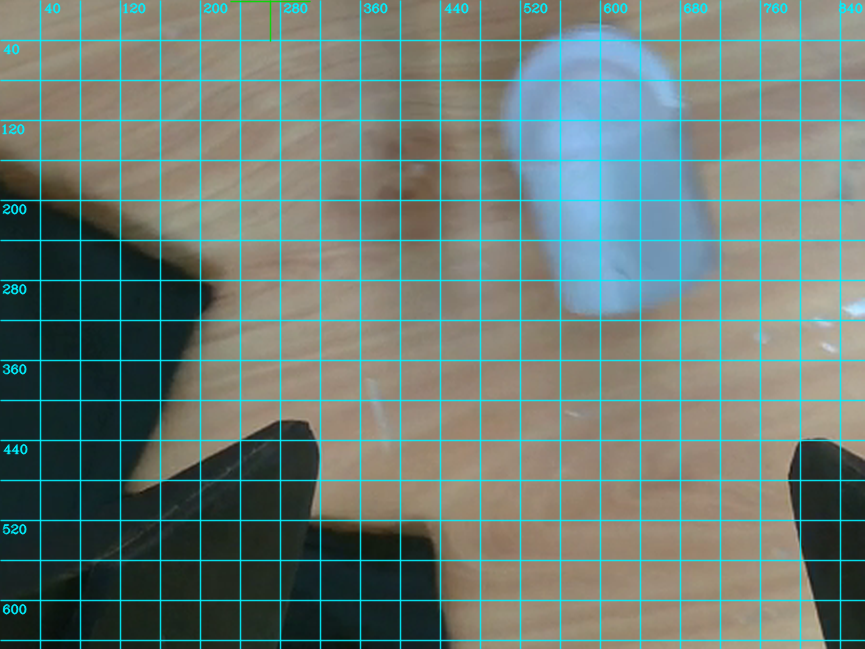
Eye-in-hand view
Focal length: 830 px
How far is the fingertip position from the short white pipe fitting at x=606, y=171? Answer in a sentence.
The gap is 5.2 cm.
